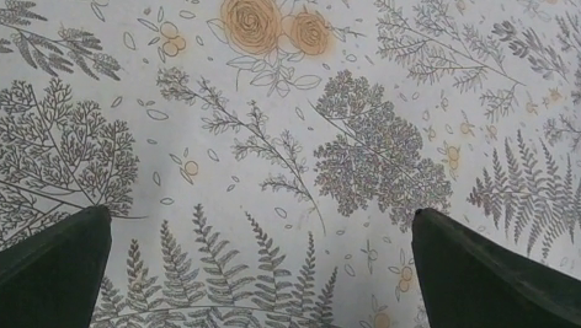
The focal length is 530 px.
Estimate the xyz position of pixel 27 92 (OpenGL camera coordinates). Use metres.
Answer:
(-0.117, 0.032, -0.228)

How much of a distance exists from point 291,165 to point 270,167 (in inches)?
0.56

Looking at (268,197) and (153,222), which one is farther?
(268,197)

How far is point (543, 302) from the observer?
8.4cm

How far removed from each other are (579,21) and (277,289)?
1.323ft

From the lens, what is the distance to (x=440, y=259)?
12.8cm

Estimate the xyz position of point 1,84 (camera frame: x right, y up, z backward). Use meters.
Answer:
(-0.125, 0.035, -0.223)

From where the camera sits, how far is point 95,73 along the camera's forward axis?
0.246 meters

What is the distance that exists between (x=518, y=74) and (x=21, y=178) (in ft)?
1.247

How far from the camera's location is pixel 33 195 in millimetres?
226

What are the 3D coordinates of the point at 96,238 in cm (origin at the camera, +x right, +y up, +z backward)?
(-5.1, -2.0, -13.7)

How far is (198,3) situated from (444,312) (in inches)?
8.42

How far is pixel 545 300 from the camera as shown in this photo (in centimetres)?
8.5

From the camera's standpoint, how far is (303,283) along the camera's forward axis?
300 mm

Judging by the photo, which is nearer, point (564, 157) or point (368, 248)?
point (368, 248)

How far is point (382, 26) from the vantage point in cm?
35.5

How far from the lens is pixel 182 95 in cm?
27.0

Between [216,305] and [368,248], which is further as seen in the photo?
[368,248]

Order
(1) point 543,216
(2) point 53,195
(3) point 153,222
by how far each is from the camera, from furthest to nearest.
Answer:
(1) point 543,216 → (3) point 153,222 → (2) point 53,195

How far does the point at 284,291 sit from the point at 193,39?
14.5 cm

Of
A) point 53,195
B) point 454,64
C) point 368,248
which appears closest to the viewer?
point 53,195

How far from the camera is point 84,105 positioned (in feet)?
0.793

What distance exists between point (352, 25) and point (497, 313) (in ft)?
0.883
